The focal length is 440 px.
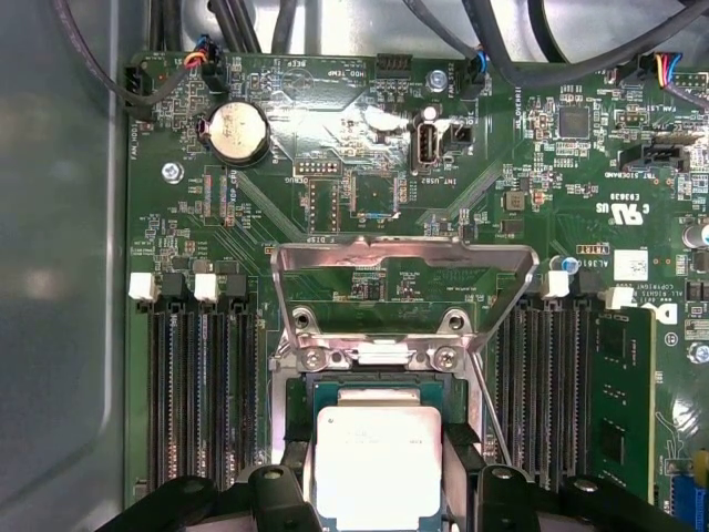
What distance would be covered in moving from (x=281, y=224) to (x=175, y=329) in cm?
5.3

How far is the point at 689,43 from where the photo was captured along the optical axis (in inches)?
6.95

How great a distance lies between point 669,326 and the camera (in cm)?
16.4

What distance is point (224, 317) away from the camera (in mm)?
154

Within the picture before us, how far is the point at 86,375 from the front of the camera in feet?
0.45

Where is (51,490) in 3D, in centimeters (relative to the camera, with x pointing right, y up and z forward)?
(-8.5, -6.1, 12.1)

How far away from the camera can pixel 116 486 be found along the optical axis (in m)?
0.15

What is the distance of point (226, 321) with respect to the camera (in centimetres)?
15.5

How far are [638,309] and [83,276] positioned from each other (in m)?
0.17

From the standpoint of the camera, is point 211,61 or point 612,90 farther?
point 612,90

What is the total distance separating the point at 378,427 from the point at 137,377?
0.09m

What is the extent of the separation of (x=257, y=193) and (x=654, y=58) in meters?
0.14

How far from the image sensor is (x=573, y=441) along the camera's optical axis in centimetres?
16.0

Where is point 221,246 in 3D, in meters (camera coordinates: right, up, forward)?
(-0.048, 0.009, 0.158)

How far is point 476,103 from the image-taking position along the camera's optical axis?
0.16 metres

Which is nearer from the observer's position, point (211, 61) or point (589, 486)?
point (589, 486)

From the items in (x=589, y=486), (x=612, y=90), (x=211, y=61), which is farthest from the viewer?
(x=612, y=90)

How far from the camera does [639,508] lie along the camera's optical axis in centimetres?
9.0

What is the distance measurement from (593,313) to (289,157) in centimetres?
12.3

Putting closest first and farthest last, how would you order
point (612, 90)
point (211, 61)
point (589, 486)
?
point (589, 486) < point (211, 61) < point (612, 90)

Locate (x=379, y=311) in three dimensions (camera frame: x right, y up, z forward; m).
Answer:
(0.009, -0.015, 0.160)

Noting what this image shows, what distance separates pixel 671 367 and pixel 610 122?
0.313 feet
